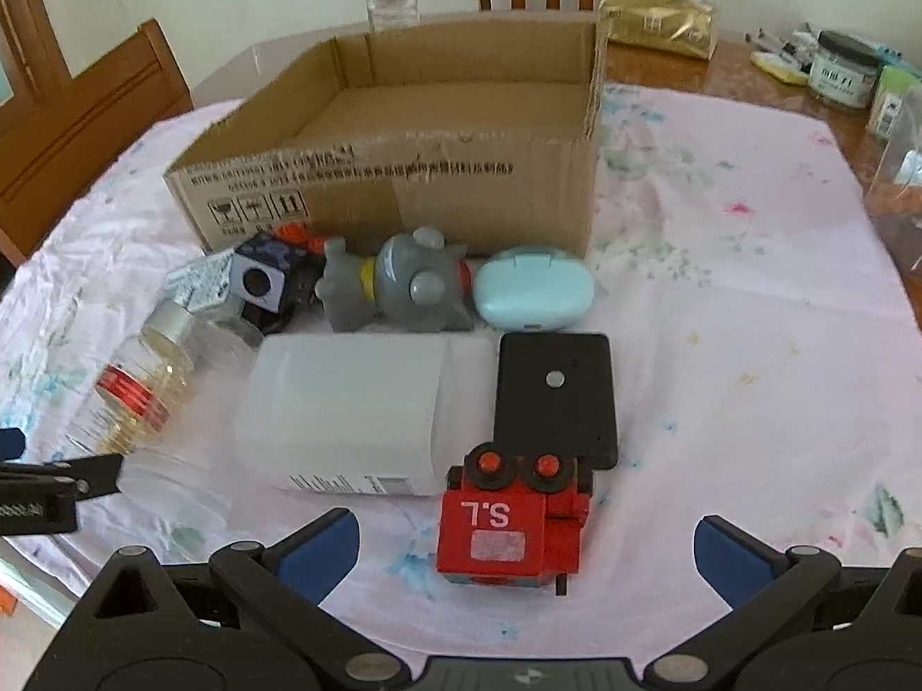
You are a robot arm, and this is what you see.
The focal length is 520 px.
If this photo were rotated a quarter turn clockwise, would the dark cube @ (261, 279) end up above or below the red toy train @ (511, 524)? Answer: above
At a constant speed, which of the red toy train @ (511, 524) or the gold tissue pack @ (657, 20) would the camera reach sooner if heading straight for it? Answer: the red toy train
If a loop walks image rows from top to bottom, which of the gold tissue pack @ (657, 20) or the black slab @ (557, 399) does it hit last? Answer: the black slab
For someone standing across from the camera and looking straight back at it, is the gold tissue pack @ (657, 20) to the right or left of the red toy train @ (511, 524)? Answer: left
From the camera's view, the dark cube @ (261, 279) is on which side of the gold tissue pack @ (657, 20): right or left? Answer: left
